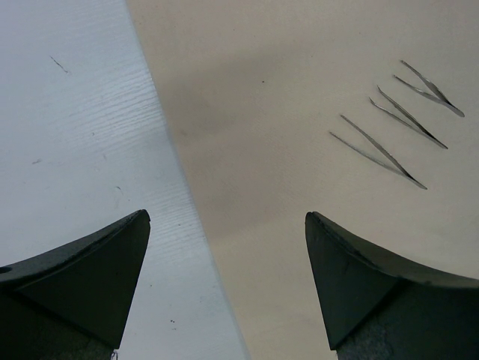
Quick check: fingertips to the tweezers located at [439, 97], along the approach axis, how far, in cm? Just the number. 19
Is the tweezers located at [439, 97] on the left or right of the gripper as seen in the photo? right
